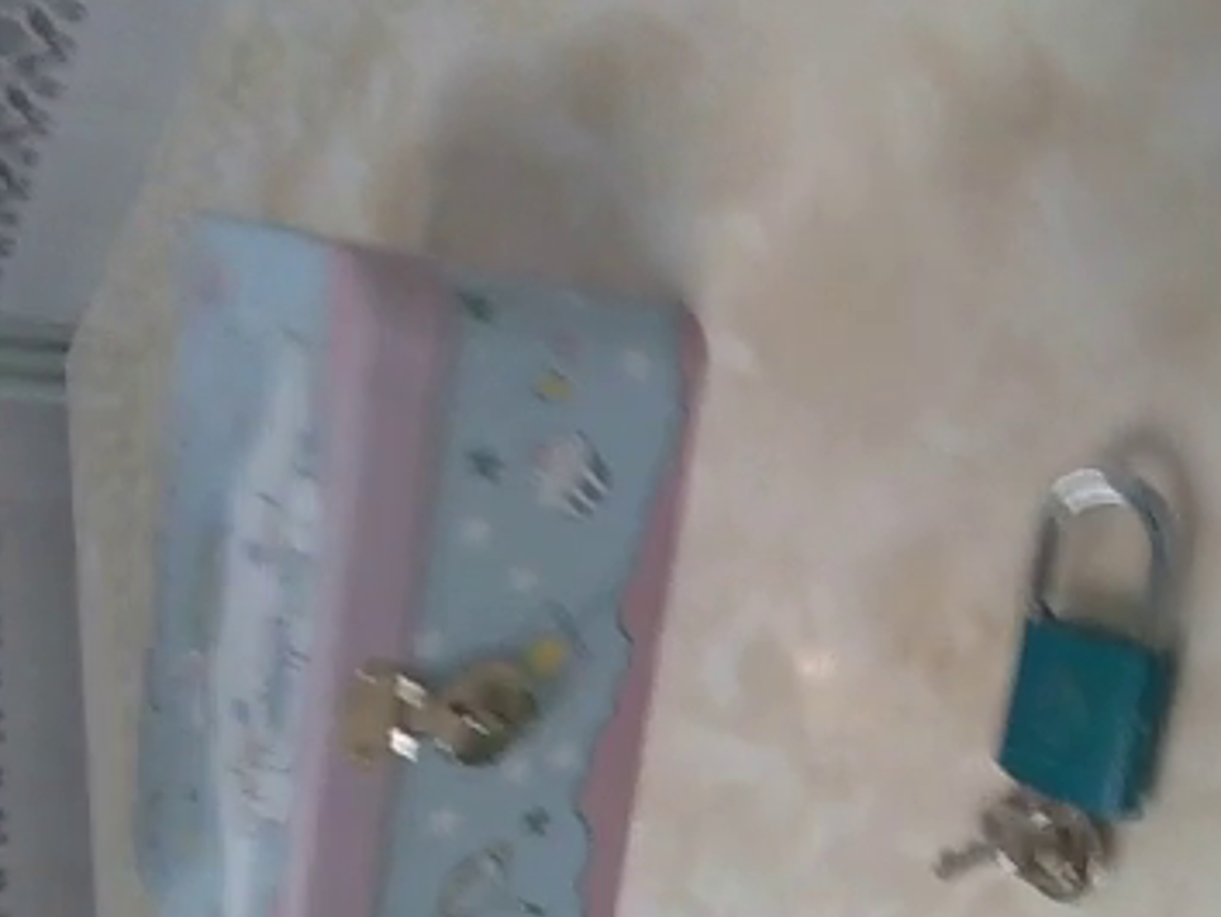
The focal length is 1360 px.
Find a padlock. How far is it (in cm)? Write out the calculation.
Position in the image: (1095, 677)
Opposite edges: (1069, 809), (1130, 477)
Span in the image = sqrt((1130 - 1069)^2 + (809 - 477)^2) = 338 px
True span: about 4.9 cm
Distance from the camera = focal length * true span / span in the image = 1360 * 4.9 / 338 = 19.7 cm
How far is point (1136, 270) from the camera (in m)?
0.20
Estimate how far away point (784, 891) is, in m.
0.26
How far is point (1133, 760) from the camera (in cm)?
19.0
